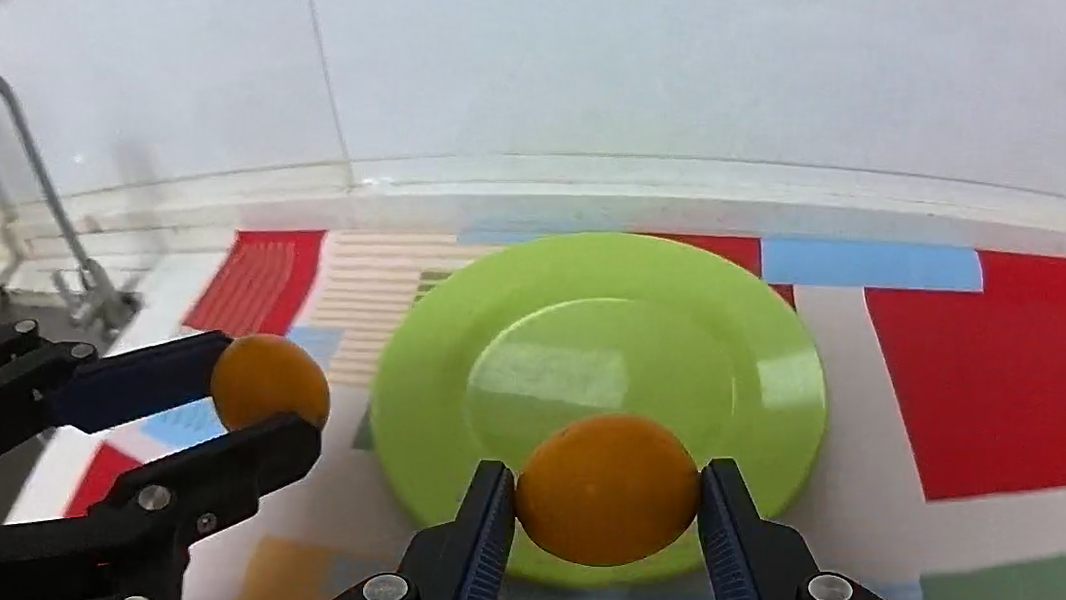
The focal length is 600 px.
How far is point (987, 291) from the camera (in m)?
0.34
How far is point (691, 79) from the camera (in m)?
0.32
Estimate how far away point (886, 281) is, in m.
0.35
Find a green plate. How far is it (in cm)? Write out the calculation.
Pixel: (550, 332)
Edge pixels: (374, 382), (821, 371)
Apparent span = √((821 − 374)² + (382 − 371)²) = 447 px
Actual span ≈ 22.1 cm
Distance from the camera = focal length × actual span / apparent span = 600 × 22.1 / 447 = 29.7 cm
